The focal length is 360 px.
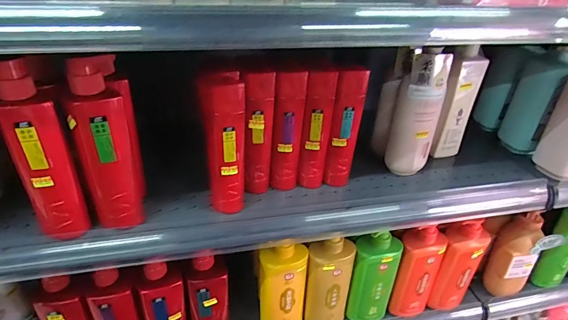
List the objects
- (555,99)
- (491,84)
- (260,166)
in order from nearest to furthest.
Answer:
1. (260,166)
2. (555,99)
3. (491,84)

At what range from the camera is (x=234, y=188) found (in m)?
0.507

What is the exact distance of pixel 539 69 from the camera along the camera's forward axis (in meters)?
0.651

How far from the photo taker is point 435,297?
2.434 feet

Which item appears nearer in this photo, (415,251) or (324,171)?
(324,171)

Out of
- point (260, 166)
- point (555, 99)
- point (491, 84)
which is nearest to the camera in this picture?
point (260, 166)

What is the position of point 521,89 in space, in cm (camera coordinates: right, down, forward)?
(46.0, -13.6, 69.2)

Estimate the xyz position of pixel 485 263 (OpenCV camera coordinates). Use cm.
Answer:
(45.9, 23.6, 81.1)

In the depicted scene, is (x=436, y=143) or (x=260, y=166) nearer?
(x=260, y=166)

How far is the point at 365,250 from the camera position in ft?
2.171

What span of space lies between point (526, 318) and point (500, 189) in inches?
22.82

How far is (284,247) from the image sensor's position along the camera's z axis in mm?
629

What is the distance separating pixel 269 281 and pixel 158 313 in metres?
0.192

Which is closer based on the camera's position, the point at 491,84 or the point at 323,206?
the point at 323,206

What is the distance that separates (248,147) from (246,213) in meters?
0.111

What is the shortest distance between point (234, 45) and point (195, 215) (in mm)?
249

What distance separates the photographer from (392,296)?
2.379ft

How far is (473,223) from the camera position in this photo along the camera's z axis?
0.667 m

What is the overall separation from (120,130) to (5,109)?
0.113 m

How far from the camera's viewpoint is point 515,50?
0.690 m

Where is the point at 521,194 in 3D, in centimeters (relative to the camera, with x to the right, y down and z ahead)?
(40.7, 6.0, 61.1)

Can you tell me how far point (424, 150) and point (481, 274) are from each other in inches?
16.47

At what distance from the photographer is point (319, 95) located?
518mm
